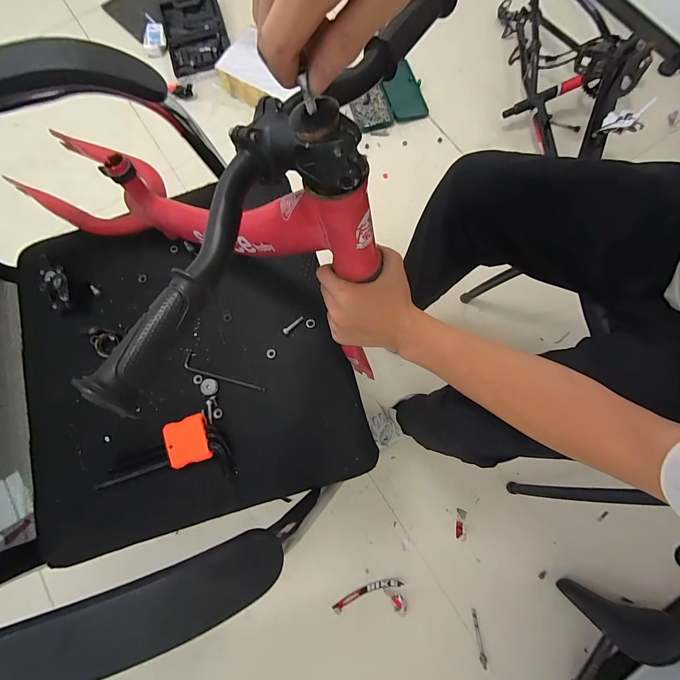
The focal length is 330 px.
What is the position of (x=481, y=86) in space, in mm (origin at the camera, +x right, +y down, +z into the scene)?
(531, -947, 1220)

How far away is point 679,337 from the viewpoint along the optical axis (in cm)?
39.7

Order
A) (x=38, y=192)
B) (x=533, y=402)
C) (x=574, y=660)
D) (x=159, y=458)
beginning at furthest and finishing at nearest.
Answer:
(x=574, y=660)
(x=38, y=192)
(x=159, y=458)
(x=533, y=402)

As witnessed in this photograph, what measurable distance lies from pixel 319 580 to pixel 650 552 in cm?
76.3

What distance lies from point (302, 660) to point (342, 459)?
83.5cm

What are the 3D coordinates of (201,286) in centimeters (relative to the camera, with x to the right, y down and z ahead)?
(-8.5, -3.3, 20.1)

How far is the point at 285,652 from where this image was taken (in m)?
0.88

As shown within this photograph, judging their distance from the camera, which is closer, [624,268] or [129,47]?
[624,268]

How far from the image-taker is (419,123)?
107.3 cm

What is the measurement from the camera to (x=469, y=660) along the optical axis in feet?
2.40

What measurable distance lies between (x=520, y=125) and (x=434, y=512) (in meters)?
1.21

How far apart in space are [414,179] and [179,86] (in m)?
0.84

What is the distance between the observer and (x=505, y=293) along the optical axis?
0.90 m

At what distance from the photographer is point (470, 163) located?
0.46 metres

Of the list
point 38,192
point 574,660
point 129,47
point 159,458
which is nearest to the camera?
point 159,458

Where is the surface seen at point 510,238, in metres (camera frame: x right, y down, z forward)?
(0.257, -0.153, 0.491)

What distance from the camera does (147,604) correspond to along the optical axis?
20.4 centimetres

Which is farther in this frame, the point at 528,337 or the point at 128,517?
the point at 528,337

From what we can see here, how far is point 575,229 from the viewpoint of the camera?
447 millimetres

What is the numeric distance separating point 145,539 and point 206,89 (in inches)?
51.43

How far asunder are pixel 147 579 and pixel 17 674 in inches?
3.19

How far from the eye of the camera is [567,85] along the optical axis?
0.97 m

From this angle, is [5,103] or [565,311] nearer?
[5,103]
